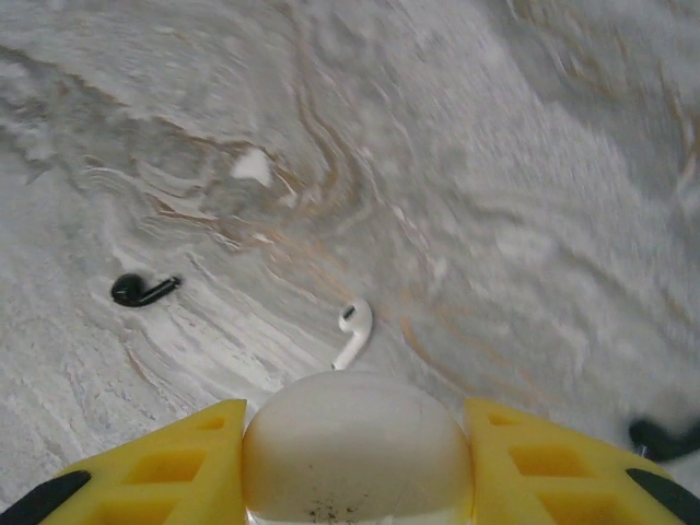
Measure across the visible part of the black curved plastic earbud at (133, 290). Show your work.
Physical span ≈ 3.0 cm
Edge pixels: (111, 290), (173, 290)
Apparent span = 173 - 111 = 62 px
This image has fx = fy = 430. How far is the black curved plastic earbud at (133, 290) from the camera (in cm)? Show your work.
Distance = focal length × physical span / apparent span = 430 × 3.0 / 62 = 20.8 cm
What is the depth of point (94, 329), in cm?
21.3
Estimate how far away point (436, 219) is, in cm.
19.2
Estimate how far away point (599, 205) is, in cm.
18.0
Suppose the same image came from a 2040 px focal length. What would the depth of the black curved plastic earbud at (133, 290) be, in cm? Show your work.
Distance = focal length × physical span / apparent span = 2040 × 3.0 / 62 = 98.7 cm
